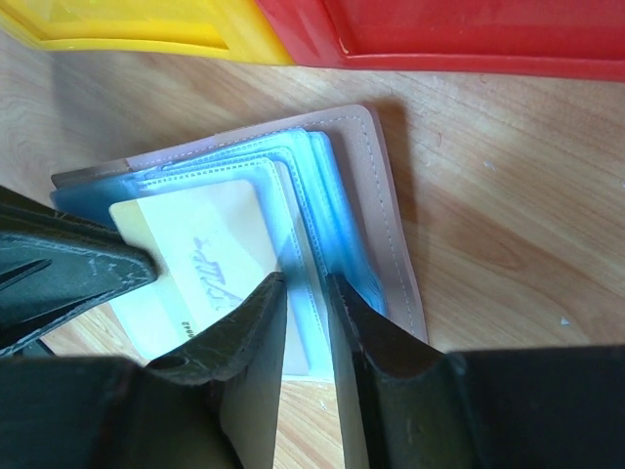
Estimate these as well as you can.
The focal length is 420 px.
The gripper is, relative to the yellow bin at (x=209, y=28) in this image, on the right.
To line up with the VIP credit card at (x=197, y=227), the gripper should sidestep left.
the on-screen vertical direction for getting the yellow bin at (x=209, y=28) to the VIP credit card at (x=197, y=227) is down
